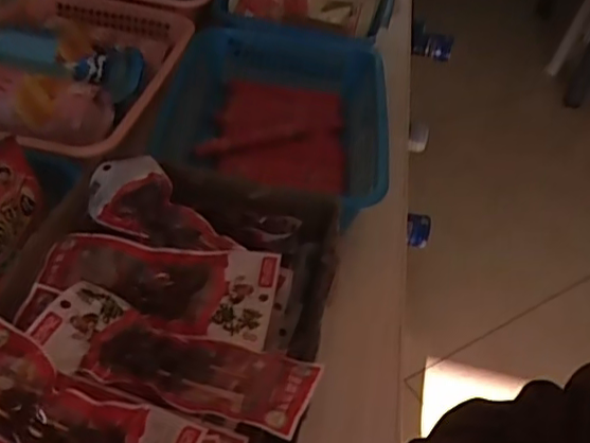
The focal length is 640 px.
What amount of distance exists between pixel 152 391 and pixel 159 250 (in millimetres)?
140

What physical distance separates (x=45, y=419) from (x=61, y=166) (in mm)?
293

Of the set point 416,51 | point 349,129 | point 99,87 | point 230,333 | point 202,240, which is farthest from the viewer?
point 416,51

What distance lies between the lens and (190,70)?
0.765 m

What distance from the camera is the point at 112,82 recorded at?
712 mm

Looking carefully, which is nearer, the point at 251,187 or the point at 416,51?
the point at 251,187

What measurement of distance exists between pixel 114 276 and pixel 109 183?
0.101 meters

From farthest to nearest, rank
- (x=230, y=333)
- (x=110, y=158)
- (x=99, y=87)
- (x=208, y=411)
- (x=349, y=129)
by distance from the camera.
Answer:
(x=349, y=129) > (x=99, y=87) > (x=110, y=158) > (x=230, y=333) > (x=208, y=411)

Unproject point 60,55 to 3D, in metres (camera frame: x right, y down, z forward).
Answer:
(-0.260, -0.184, 0.709)

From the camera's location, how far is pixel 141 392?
1.361ft

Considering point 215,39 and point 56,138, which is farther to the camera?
point 215,39

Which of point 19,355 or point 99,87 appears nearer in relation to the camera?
point 19,355

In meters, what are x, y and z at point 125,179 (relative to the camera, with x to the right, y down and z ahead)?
(-0.153, -0.038, 0.577)

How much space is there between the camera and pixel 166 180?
578 mm

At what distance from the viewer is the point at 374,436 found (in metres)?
0.530

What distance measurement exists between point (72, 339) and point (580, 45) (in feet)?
6.853

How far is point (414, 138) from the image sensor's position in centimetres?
124.4

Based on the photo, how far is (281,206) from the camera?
0.618 m

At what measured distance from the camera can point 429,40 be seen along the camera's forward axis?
123.7cm

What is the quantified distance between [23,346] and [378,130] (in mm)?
494

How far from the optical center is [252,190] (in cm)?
60.4

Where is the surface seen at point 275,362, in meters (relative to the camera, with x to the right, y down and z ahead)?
(-0.014, 0.101, 0.459)

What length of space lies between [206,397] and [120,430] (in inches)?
2.31
